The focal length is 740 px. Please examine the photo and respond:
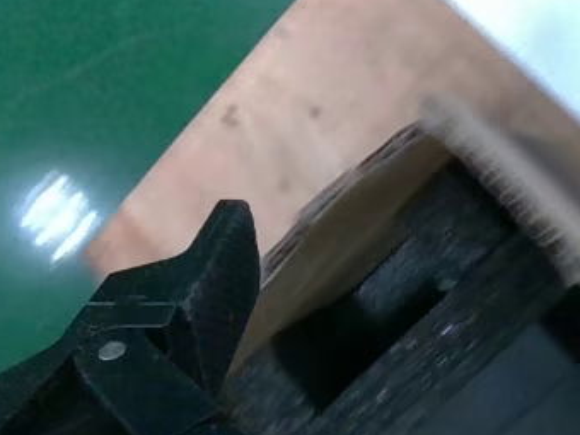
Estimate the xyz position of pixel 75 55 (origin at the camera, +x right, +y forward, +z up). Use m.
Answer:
(-0.123, 0.465, 0.096)

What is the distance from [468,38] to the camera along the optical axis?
0.389m

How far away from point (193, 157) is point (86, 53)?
8.9 cm

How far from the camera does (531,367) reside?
1.347 ft

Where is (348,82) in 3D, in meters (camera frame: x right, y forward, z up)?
(0.034, 0.414, 0.075)

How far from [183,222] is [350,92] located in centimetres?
12.8

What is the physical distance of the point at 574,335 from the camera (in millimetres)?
401

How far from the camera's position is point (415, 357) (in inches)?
13.00

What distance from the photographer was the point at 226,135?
44.2 centimetres

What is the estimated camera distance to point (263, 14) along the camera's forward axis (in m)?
0.424

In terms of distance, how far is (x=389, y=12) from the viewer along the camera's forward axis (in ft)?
1.309

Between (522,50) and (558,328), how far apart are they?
15.7cm

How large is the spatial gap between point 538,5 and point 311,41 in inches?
4.98

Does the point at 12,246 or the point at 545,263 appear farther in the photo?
the point at 12,246

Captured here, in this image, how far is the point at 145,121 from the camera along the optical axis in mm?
461

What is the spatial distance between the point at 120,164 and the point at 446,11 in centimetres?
21.6

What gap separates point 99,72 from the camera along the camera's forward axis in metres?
0.463

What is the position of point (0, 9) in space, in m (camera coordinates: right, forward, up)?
(-0.168, 0.473, 0.124)

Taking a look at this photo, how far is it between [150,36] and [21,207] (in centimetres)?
13.9
